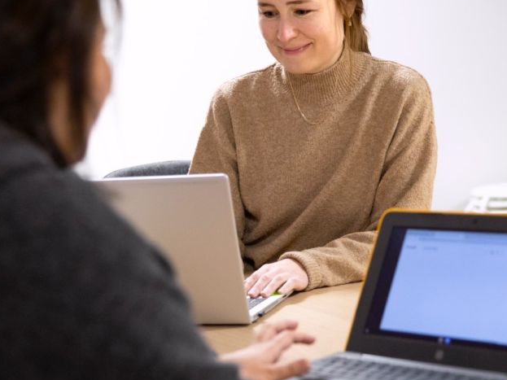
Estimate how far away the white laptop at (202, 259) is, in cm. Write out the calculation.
Edges: (141, 176), (248, 324)
Actual size: about 30.2 cm
Size in the image = sqrt((248 - 141)^2 + (324 - 176)^2) = 183 px
Focal length: about 910 px
Distance from the camera = focal length * actual size / size in the image = 910 * 30.2 / 183 = 150.2 cm
